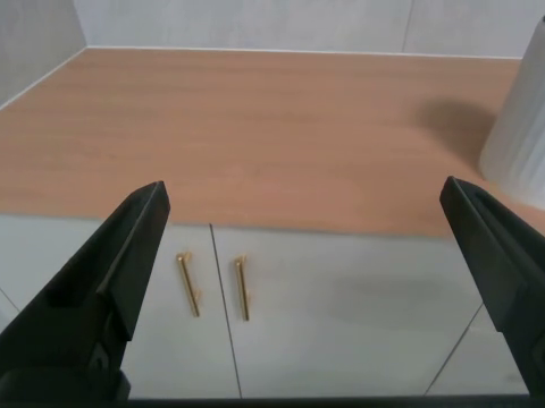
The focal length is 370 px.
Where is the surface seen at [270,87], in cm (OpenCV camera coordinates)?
(-0.4, -22.8, 72.8)

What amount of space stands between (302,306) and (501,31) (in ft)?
2.522

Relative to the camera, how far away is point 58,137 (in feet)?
1.885

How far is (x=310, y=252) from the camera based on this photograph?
1.569 ft

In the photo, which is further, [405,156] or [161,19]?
[161,19]

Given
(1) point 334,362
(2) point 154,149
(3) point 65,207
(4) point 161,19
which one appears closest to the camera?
(3) point 65,207

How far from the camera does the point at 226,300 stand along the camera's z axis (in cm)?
58.3

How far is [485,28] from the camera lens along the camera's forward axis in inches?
32.53

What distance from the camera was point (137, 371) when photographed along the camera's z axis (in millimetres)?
811

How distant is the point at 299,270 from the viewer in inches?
20.07

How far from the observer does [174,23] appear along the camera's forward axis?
86.9 centimetres

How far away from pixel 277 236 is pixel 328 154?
153 millimetres

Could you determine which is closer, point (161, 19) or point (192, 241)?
point (192, 241)

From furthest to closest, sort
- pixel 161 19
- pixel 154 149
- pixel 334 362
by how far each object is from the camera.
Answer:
pixel 161 19, pixel 334 362, pixel 154 149

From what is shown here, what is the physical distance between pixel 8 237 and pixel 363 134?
20.74 inches

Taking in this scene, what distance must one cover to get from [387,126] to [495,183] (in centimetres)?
19.1

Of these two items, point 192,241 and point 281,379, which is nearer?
point 192,241

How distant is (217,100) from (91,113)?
0.216 meters

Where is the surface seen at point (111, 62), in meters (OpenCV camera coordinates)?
(-0.360, -0.316, 0.833)

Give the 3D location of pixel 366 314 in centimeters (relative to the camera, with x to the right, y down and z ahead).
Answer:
(14.8, 17.6, 58.2)

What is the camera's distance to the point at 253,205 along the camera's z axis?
0.445 m

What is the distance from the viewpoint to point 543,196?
0.438 m

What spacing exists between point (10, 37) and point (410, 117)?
73.4 centimetres
